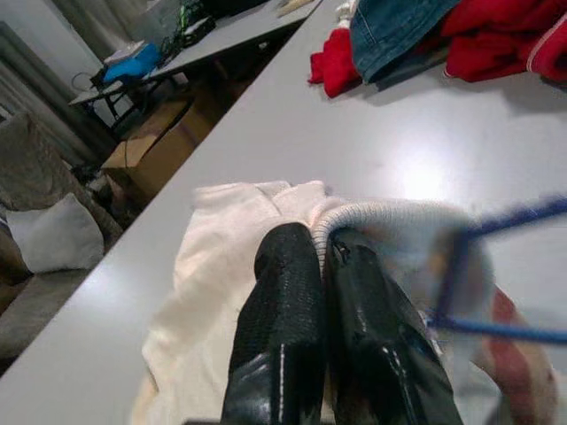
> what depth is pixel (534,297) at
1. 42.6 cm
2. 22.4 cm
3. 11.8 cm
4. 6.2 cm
2. 22.4 cm
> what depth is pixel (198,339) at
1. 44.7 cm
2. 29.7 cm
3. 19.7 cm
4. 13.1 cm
2. 29.7 cm
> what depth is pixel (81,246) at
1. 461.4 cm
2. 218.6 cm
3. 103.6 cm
3. 103.6 cm
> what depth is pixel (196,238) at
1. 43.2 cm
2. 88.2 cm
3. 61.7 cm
1. 43.2 cm
